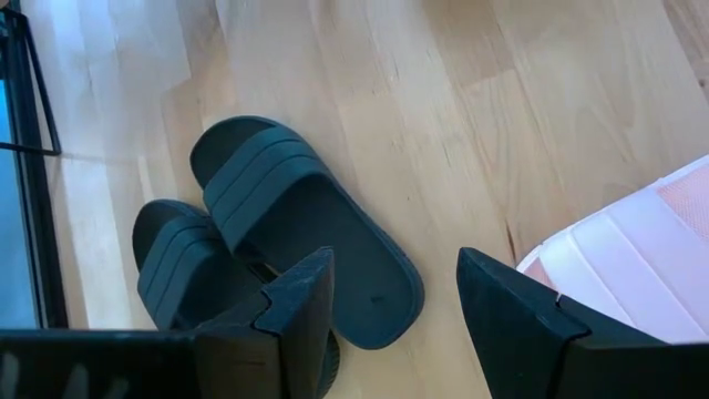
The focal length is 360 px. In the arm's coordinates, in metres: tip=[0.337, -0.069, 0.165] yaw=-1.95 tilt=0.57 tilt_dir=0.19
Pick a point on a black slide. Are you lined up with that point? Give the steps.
Black slide: at (281, 208)
Spot straight below the gripper: (446, 254)
Offset right in the image ≈ -0.111 m
Offset up in the image ≈ 0.033 m
Image right, in the arm's axes = (cos(yaw), sin(yaw)) = (cos(-1.95), sin(-1.95)) = (-0.370, -0.929)
Image up, in the arm's axes = (-sin(yaw), cos(yaw)) = (0.929, -0.370)
Move = offset right * image right + offset up * image up = -0.111 * (-0.370, -0.929) + 0.033 * (0.929, -0.370) = (0.072, 0.091) m
New position = tip + move = (0.337, -0.069) + (0.072, 0.091) = (0.409, 0.022) m
Length of the move = sqrt(0.072^2 + 0.091^2) = 0.116 m
Lined up (within 0.02 m)? 0.116 >= 0.02, so no
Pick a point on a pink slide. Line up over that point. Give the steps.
Pink slide: at (624, 261)
Spot straight below the gripper: (446, 254)
Offset right in the image ≈ 0.099 m
Offset up in the image ≈ -0.003 m
Image right, in the arm's axes = (cos(yaw), sin(yaw)) = (cos(-1.95), sin(-1.95)) = (-0.370, -0.929)
Image up, in the arm's axes = (-sin(yaw), cos(yaw)) = (0.929, -0.370)
Move = offset right * image right + offset up * image up = 0.099 * (-0.370, -0.929) + (-0.003) * (0.929, -0.370) = (-0.039, -0.091) m
New position = tip + move = (0.337, -0.069) + (-0.039, -0.091) = (0.298, -0.160) m
Length of the move = sqrt((-0.039)^2 + (-0.091)^2) = 0.099 m
Lined up before the move (within 0.02 m)? 0.099 >= 0.02, so no
